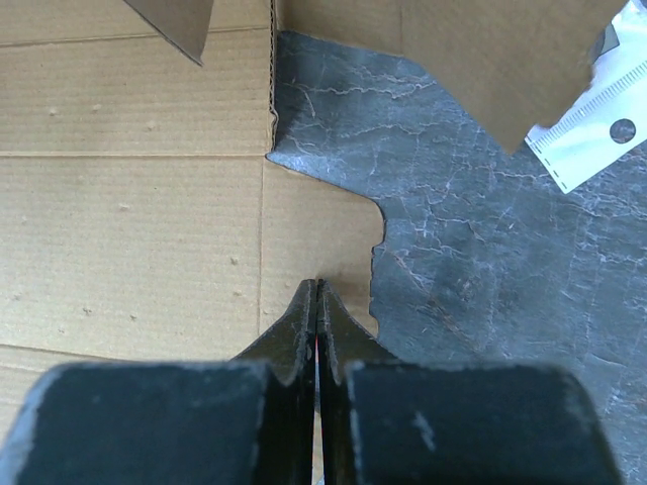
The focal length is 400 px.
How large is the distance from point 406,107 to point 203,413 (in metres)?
0.133

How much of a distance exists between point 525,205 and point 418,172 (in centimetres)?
3.9

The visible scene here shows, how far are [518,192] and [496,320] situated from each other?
0.151 feet

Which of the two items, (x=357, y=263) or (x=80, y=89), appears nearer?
(x=357, y=263)

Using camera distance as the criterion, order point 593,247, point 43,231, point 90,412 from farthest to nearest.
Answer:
point 43,231
point 593,247
point 90,412

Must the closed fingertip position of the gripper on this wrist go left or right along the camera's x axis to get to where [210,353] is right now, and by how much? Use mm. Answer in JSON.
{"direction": "left", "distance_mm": 44}

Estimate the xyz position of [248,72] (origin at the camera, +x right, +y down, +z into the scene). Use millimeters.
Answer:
(-29, -67, 155)

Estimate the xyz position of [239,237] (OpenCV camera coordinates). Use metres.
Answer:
(-0.033, -0.002, 0.160)

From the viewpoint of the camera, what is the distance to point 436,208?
143mm

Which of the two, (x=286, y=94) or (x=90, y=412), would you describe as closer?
(x=90, y=412)

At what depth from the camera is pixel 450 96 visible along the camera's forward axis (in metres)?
0.140

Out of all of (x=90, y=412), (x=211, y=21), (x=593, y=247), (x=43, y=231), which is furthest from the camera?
(x=43, y=231)

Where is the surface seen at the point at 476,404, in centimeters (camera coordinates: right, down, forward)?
(1.3, 1.3, 3.2)

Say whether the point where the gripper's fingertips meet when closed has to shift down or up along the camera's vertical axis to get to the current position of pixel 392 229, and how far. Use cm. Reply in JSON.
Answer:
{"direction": "up", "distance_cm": 2.3}

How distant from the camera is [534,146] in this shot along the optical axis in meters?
0.133

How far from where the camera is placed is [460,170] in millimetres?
141

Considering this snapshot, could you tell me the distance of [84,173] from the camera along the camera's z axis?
17.3 cm

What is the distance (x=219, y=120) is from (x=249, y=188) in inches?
1.18

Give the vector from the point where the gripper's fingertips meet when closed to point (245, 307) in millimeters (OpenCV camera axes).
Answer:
(-29, 8, 12)

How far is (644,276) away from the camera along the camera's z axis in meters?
0.130

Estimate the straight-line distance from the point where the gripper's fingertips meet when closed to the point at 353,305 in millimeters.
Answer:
16

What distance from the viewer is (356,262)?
151 mm

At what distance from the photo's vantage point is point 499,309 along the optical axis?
14.1cm

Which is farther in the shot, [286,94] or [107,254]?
[107,254]

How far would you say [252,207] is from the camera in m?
0.158

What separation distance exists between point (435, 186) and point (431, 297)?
0.134 ft

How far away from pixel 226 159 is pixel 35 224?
99mm
